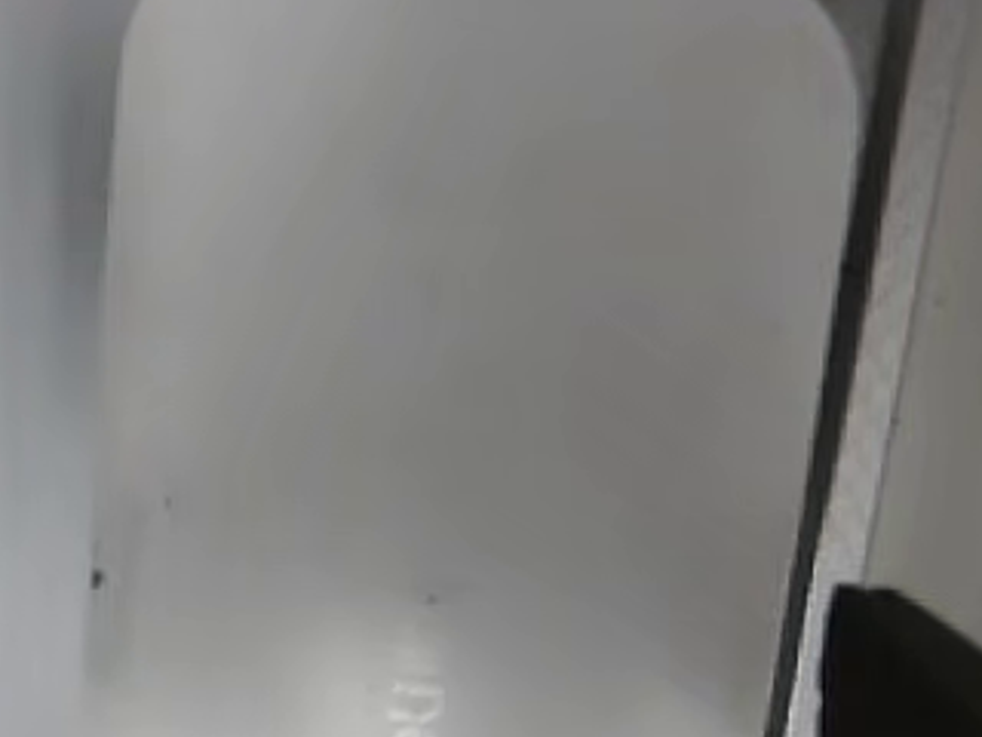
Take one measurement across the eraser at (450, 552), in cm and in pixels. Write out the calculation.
Real size ≈ 6.4 cm
Edge pixels: (92, 525), (787, 579)
Size in pixels = √((787 - 92)² + (579 - 525)²) = 697 px
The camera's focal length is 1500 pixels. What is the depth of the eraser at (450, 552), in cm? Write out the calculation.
Depth = focal length × real size / size in pixels = 1500 × 6.4 / 697 = 13.8 cm
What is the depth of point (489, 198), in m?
0.131
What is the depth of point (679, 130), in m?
0.129
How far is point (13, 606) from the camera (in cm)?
17.4
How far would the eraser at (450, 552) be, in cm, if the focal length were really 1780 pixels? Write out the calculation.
Depth = focal length × real size / size in pixels = 1780 × 6.4 / 697 = 16.3 cm
